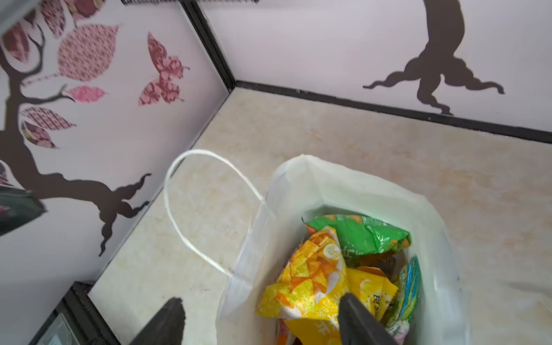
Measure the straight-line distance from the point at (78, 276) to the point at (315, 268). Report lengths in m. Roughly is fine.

I get 0.69m.

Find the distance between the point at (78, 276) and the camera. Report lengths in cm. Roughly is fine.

61cm from the camera.

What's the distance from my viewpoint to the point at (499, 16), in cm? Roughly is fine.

The camera is 40cm from the point at (499, 16).

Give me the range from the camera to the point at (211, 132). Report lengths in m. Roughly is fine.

I'd say 0.73m.

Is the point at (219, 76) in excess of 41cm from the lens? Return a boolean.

true

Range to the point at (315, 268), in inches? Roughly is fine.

About 11in from the camera.

